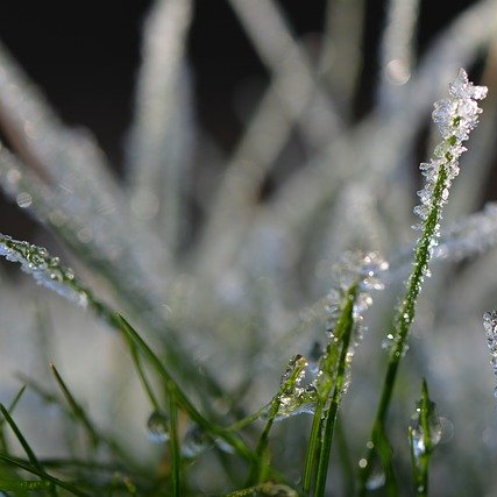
[request] Give me the direct distance from the spot at (296, 382) to the green grass blade at (183, 396). I need it in cm.
[reply] about 1.4cm
[request] Say how far the spot at (89, 238) is from the spot at (264, 276). I need it in cm.
[reply] about 3.0cm
[request] The spot at (264, 276) further away than the green grass blade at (183, 396)?
[reply] yes
[request] Camera-to-spot at (296, 382) range? I need it in cm.
[reply] about 13.9cm
[request] distance camera the spot at (56, 217)
I need it in cm.
[reply] about 17.7cm
[request] camera to the spot at (89, 238) distance pls
I need it in cm.
[reply] about 18.2cm
